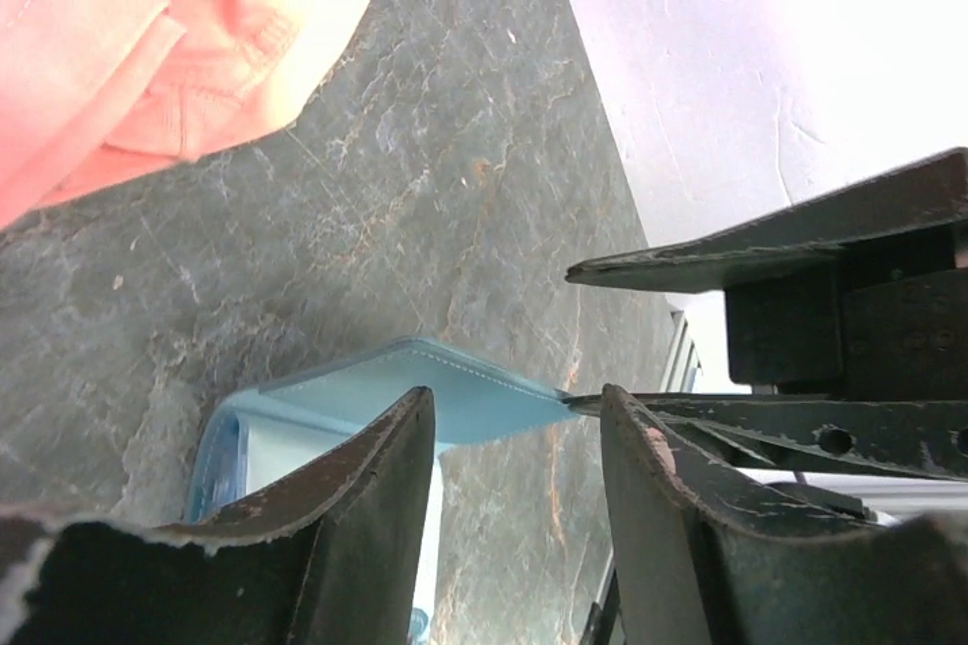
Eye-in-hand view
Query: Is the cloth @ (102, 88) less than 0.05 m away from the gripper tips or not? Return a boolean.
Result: False
